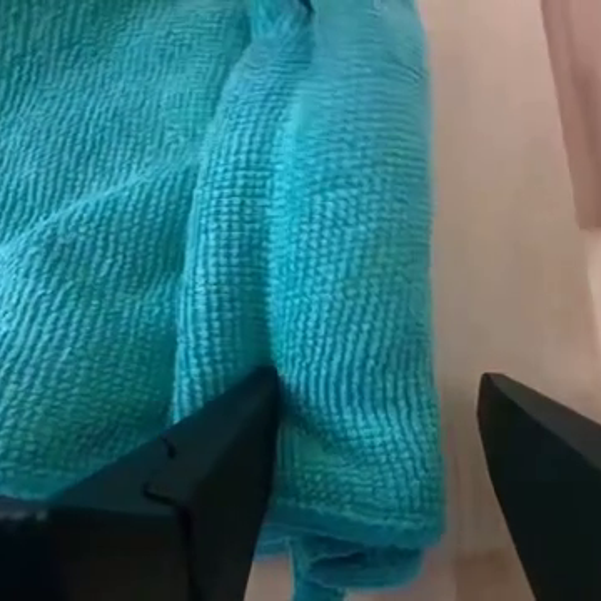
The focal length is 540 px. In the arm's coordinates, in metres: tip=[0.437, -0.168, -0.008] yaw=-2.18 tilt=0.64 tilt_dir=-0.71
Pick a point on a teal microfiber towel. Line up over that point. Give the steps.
Teal microfiber towel: pixel (117, 177)
Going straight down, the gripper lands at: (388, 400)
Error right in the image ≈ -0.057 m
Error up in the image ≈ 0.045 m
Image right, in the arm's axes = (cos(yaw), sin(yaw)) = (cos(-2.18), sin(-2.18)) = (-0.572, -0.820)
Image up, in the arm's axes = (-sin(yaw), cos(yaw)) = (0.820, -0.572)
Move = error right · image right + error up · image up = -0.057 · (-0.572, -0.820) + 0.045 · (0.820, -0.572) = (0.070, 0.021) m
Target = tip + move = (0.437, -0.168) + (0.070, 0.021) = (0.507, -0.147) m
Length of the move = √(0.070² + 0.021²) = 0.073 m
Lined up before the move (within 0.02 m)? 0.073 ≥ 0.02, so no
